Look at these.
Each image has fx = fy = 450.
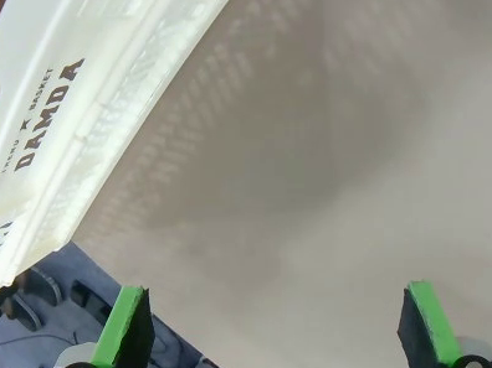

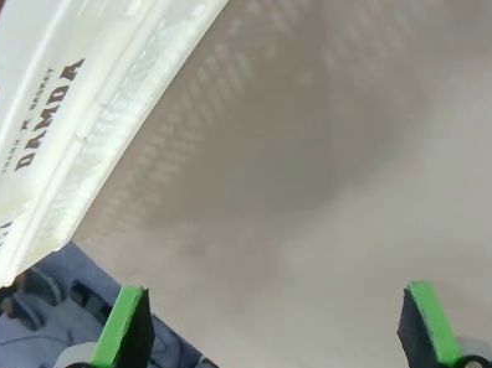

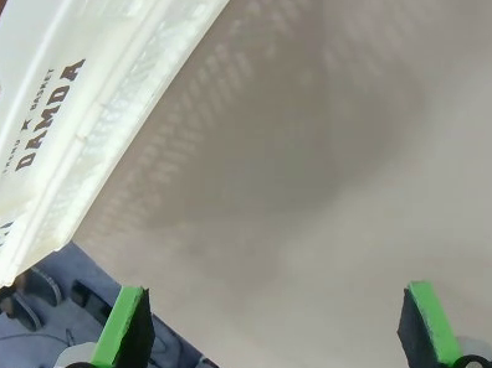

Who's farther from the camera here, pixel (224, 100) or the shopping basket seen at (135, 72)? pixel (224, 100)
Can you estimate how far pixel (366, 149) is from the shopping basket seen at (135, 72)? about 159 millimetres
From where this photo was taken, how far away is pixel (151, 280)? about 389 millimetres
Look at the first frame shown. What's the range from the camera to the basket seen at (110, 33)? about 204 millimetres
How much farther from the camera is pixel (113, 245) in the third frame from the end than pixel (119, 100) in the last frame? 110 millimetres
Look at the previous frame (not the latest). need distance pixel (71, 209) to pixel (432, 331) about 309 millimetres
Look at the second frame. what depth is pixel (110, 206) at about 375 millimetres
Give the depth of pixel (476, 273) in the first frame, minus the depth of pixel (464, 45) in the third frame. 45 millimetres
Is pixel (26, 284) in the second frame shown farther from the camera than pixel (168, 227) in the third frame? yes
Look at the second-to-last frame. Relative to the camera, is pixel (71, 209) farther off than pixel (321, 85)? yes
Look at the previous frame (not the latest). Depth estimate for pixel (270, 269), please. about 348 millimetres
